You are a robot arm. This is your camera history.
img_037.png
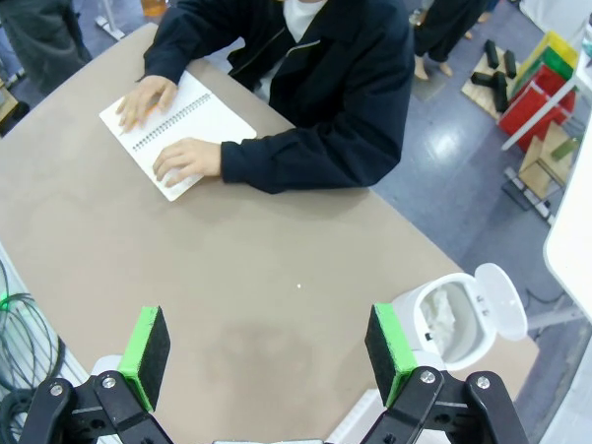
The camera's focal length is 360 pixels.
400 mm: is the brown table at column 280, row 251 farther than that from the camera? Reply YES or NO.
YES
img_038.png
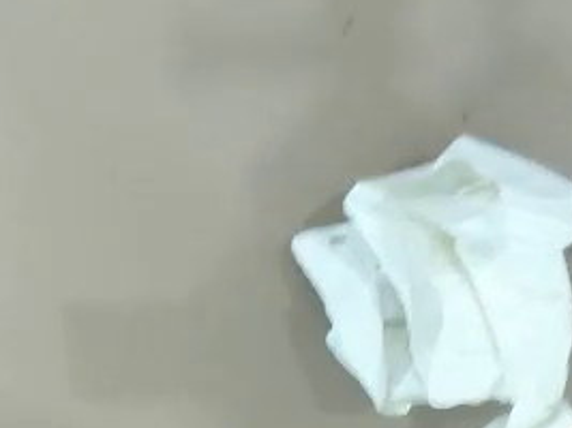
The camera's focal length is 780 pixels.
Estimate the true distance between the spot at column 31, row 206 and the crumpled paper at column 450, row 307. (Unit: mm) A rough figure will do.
About 115 mm
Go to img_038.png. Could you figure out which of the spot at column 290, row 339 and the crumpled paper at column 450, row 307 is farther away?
The spot at column 290, row 339
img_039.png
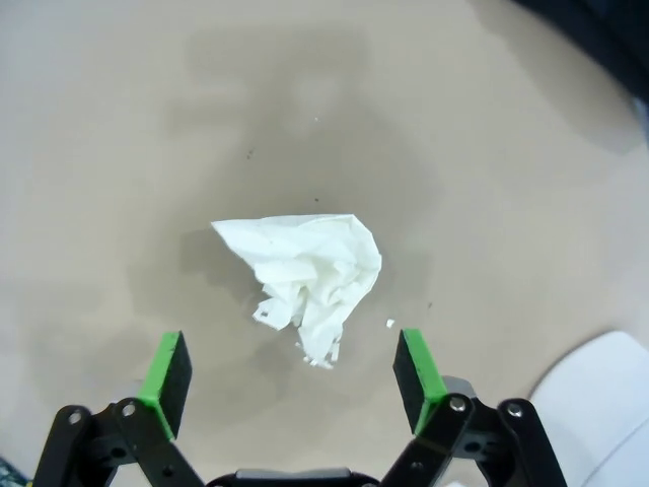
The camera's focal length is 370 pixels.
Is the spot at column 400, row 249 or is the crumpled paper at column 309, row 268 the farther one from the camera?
The spot at column 400, row 249
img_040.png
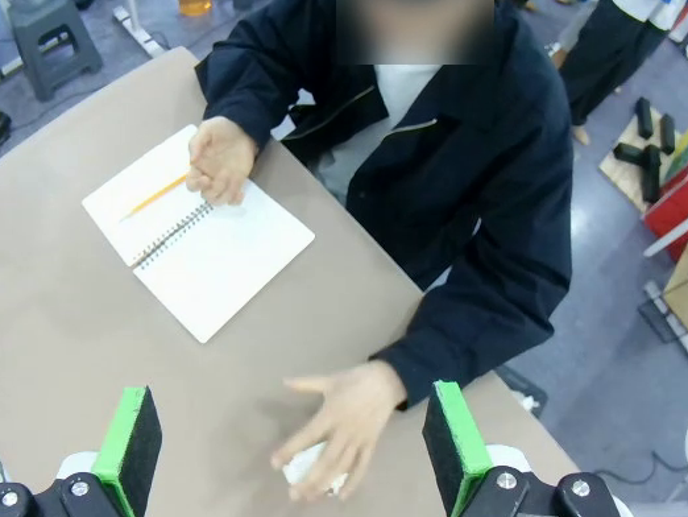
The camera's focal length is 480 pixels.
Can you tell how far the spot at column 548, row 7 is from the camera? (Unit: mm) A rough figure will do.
About 2426 mm
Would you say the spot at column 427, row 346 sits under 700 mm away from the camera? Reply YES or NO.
YES
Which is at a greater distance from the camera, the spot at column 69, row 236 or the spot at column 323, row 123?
The spot at column 323, row 123
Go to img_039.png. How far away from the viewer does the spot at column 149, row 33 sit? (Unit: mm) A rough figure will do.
About 130 mm
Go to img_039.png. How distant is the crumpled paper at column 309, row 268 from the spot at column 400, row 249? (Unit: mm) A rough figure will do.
About 55 mm
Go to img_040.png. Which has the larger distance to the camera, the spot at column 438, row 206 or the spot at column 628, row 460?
The spot at column 628, row 460
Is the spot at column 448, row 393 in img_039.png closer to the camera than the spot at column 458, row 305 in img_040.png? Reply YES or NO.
YES
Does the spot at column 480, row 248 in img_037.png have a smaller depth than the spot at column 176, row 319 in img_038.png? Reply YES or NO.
NO
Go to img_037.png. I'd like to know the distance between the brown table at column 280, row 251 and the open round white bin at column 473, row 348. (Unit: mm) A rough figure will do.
About 352 mm
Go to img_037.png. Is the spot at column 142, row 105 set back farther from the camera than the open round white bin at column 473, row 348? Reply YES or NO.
YES
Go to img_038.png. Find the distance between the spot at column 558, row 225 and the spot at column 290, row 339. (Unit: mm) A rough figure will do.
About 77 mm
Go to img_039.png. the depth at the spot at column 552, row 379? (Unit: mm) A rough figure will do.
About 236 mm
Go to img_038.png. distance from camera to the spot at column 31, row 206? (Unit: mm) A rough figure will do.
About 206 mm
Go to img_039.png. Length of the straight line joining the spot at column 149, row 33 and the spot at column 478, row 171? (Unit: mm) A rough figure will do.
About 171 mm
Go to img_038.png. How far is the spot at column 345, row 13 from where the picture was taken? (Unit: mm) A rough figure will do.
About 188 mm
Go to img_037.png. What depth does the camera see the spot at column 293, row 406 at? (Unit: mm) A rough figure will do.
About 520 mm
